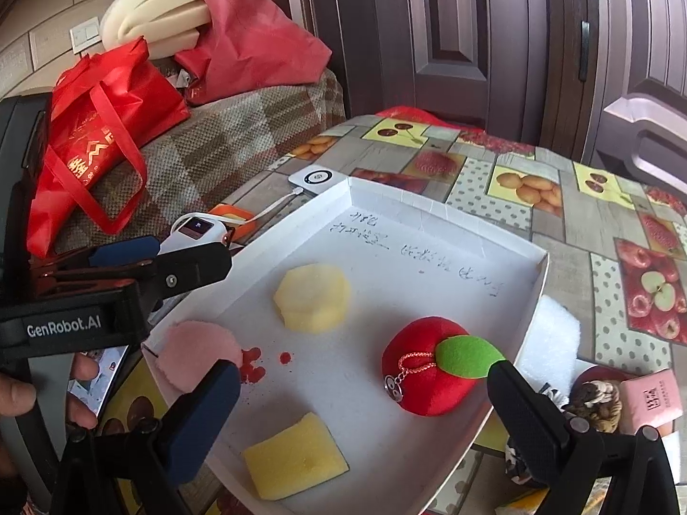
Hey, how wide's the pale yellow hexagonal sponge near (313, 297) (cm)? About 6.6 cm across.
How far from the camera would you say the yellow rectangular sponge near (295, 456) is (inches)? It's 6.1 in away.
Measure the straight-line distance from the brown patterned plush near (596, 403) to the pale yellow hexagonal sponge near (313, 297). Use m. About 0.254 m.
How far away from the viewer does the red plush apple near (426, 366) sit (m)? Around 0.173 m.
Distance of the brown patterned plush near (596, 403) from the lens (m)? Somewhere near 0.162 m.
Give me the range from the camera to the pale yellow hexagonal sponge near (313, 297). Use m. Depth: 0.247 m.
